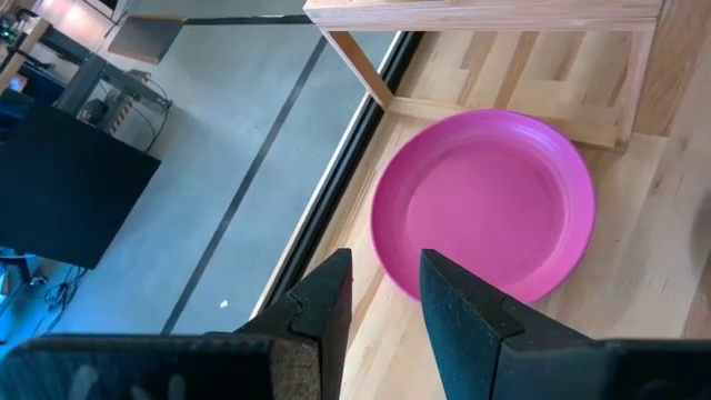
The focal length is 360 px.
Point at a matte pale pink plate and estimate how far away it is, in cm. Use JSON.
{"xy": [484, 196], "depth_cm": 34.1}
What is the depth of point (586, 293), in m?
0.28
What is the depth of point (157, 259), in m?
2.11
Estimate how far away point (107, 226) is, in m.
2.36
